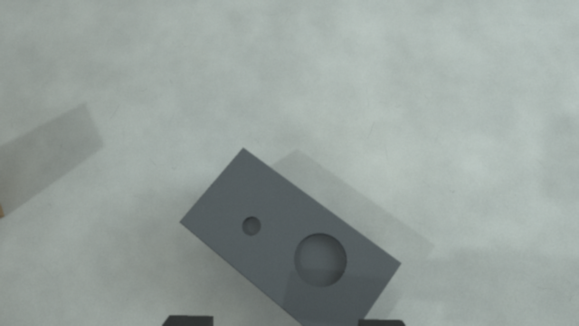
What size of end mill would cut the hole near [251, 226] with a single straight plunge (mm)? 8 mm.
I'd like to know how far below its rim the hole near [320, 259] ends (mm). 4 mm.
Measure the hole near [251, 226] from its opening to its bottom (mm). 3 mm.
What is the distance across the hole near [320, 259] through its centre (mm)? 22 mm.
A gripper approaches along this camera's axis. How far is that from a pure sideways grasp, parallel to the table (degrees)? 70°.
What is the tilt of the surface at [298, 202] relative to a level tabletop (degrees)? 0°.
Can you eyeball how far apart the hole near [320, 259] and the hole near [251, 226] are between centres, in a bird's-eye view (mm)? 32 mm.
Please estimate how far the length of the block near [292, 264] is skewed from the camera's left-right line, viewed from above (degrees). 38°.
